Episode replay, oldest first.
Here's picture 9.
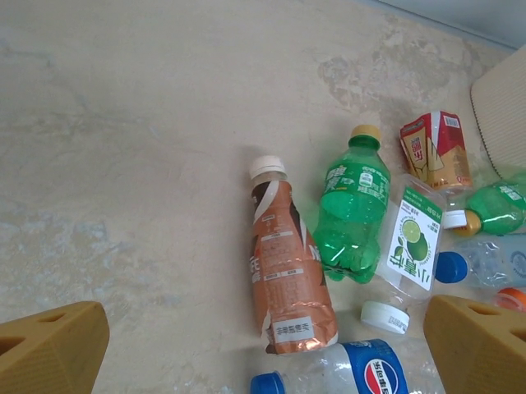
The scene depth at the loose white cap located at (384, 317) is 27.6 centimeters.
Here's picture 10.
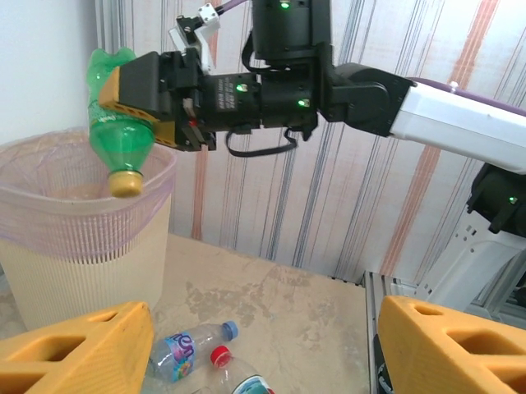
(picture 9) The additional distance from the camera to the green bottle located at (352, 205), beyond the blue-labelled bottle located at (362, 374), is 4.2 centimeters.
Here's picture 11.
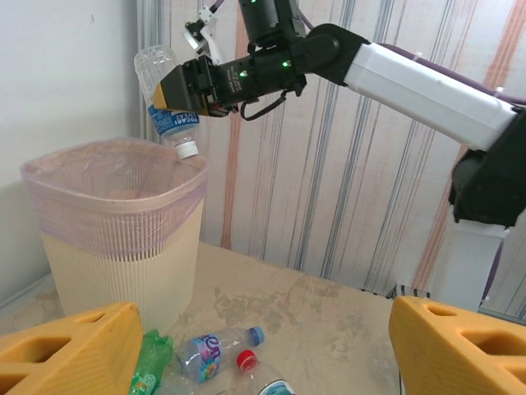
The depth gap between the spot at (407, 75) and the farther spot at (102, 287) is 12.6 centimeters.
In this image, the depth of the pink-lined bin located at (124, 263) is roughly 45.6 centimeters.
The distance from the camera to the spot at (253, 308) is 67.7 centimeters.
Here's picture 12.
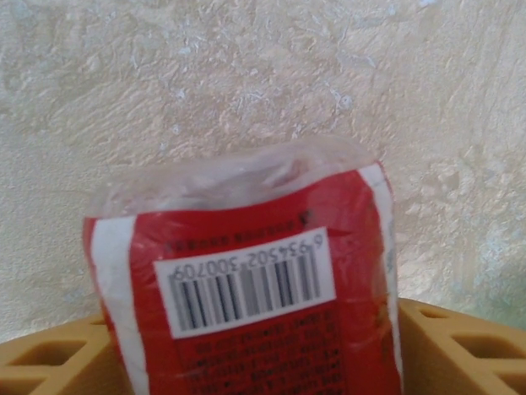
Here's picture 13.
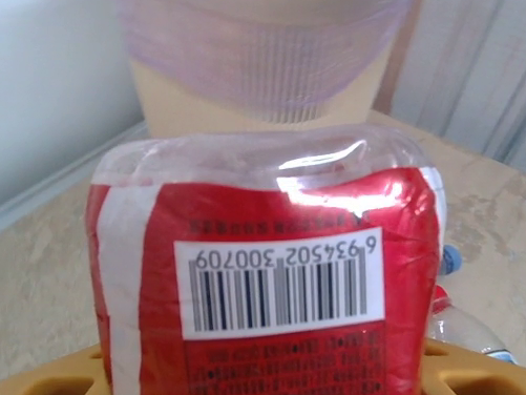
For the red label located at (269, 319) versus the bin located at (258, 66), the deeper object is the bin.
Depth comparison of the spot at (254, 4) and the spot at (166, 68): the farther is the spot at (166, 68).
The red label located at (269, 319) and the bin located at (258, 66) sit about 26.4 centimeters from each other.
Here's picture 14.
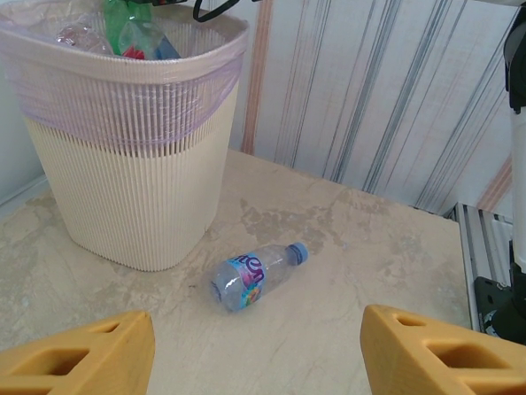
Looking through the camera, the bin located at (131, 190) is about 38.2 centimeters away.
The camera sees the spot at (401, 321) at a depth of 8.2 centimeters.
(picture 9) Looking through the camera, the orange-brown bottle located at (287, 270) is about 23.7 centimeters away.
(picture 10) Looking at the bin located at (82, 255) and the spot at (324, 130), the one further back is the spot at (324, 130).
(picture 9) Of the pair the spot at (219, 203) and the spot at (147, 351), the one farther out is the spot at (219, 203).
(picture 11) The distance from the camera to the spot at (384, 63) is 35.8 centimeters.
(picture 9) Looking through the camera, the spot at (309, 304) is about 22.7 centimeters away.
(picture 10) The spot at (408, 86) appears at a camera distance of 30.3 centimeters.
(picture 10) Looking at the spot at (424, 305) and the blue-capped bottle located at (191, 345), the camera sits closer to the spot at (424, 305).
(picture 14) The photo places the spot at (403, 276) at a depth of 54.8 centimeters.
